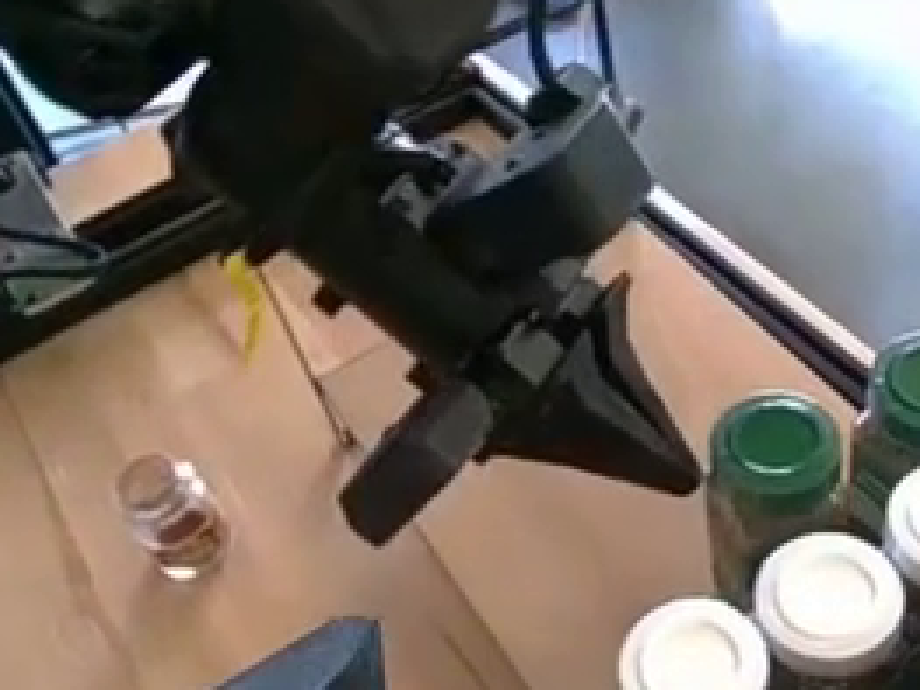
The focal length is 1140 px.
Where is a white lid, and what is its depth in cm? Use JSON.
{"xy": [694, 656], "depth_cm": 33.8}
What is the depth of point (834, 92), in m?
2.105
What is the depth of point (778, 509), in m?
0.371
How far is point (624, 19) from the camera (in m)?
2.390
